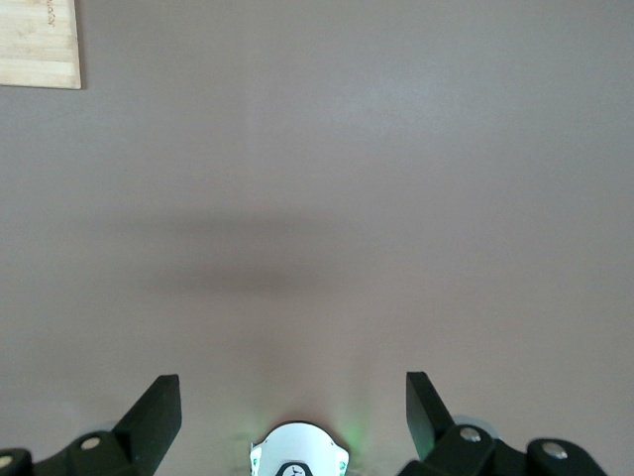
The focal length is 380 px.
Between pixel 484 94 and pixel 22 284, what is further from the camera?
pixel 22 284

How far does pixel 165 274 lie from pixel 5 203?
29.5cm

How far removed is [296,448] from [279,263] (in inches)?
13.15

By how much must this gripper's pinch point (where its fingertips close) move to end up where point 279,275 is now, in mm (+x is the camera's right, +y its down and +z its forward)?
(-57, 1, 496)

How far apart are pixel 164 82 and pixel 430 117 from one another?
41.7 cm

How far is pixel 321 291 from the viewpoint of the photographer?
664mm

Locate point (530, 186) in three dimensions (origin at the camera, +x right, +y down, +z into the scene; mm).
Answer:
(338, -84, 610)

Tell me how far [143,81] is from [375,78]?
1.188ft

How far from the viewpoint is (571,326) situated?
0.661 m

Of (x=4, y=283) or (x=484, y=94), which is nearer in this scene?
(x=484, y=94)

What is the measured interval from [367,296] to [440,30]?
0.430 m

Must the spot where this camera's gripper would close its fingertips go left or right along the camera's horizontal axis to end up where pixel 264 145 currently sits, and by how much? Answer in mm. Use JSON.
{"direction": "left", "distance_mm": 76}

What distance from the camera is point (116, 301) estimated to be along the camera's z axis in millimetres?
684

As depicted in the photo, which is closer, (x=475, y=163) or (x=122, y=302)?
(x=475, y=163)

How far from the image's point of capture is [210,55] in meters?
0.583

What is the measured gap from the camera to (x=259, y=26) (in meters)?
0.571

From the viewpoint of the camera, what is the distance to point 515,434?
28.14 inches

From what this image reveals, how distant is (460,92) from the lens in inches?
22.92

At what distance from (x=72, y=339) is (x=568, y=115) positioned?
3.046 ft

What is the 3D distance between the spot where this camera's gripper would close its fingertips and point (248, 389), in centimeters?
60.6

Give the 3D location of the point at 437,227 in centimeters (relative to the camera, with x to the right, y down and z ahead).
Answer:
(19.4, -2.0, 63.1)

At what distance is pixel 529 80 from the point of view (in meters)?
0.574

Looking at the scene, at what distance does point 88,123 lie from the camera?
0.613m

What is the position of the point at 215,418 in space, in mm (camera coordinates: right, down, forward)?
(-200, 345, 732)

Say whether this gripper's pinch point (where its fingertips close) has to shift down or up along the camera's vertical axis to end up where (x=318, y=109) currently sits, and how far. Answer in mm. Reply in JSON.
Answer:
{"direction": "up", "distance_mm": 262}
